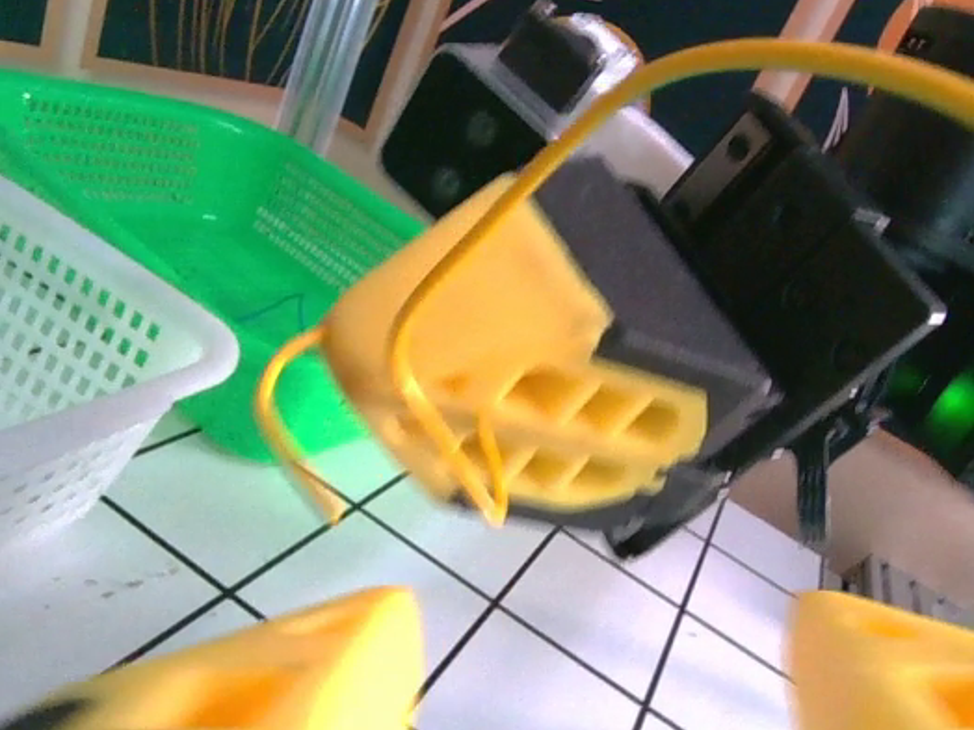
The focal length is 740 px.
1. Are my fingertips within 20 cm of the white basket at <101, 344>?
no
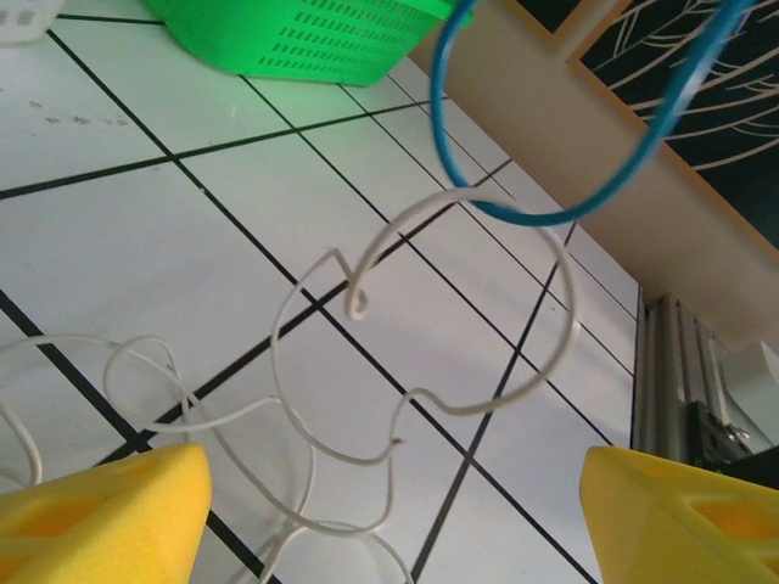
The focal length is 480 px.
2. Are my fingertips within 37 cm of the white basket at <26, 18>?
yes
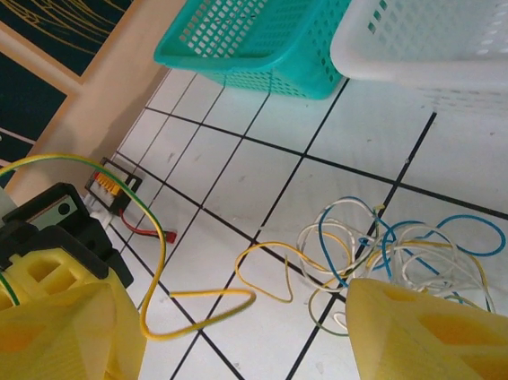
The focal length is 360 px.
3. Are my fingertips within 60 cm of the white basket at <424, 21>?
yes
